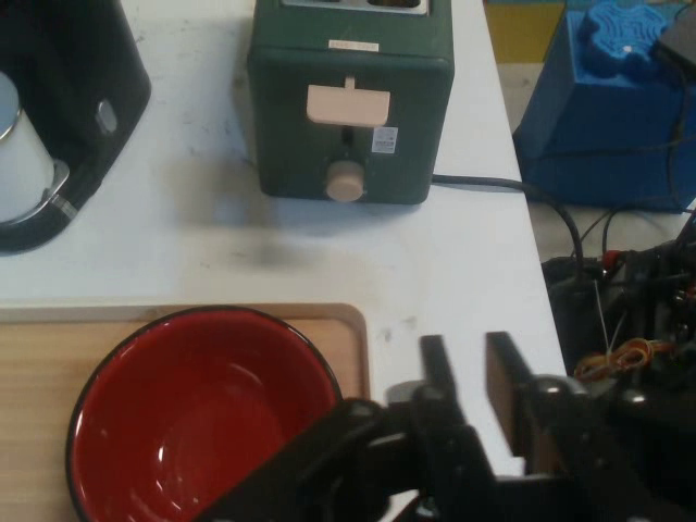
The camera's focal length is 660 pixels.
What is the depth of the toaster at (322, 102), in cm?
42.3
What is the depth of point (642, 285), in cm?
82.5
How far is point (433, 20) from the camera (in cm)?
41.4
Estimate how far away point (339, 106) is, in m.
0.40
